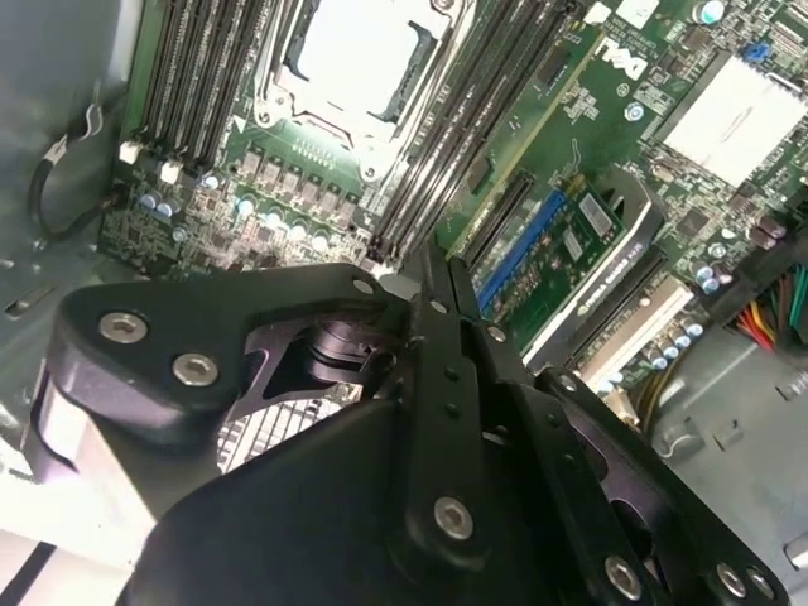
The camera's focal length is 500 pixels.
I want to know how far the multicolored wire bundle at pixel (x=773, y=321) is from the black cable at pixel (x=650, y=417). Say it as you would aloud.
Three inches.

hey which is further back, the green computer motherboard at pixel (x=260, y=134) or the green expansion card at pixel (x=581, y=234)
The green computer motherboard.

